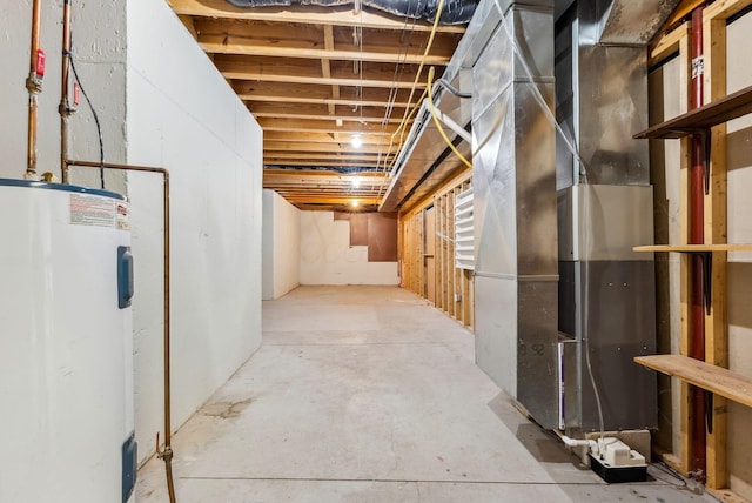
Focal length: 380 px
The real-world width of the wooden beam near (717, 237) is close to 8 centimetres.
The distance from the camera to the wooden beam near (717, 237) comes out to 179 centimetres.
The physical length of the wooden beam near (717, 237) comes to roughly 225 centimetres.
